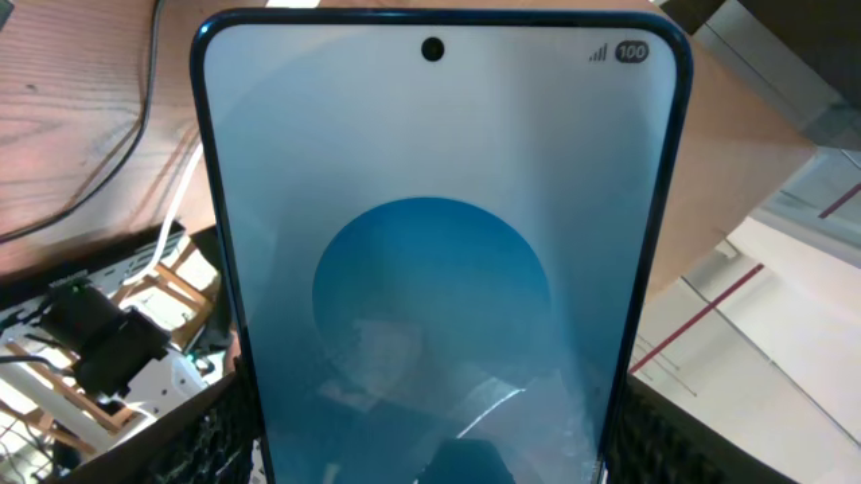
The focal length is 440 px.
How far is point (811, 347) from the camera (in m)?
2.55
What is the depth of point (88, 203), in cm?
45.8
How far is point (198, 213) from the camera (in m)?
0.72
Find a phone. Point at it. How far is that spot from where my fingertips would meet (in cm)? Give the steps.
Where the fingertips would meet: pixel (429, 397), depth ≈ 9.5 cm
Phone: pixel (440, 145), depth ≈ 7.1 cm
Ahead = object depth − fingertip depth = 7.1 − 9.5 = -2.4 cm
Right of the fingertips ≈ 0.2 cm
Down from the fingertips ≈ -4.9 cm
Total distance = √(ahead² + right² + down²) = √((-2.4)² + 0.2² + (-4.9)²) = 5.5 cm
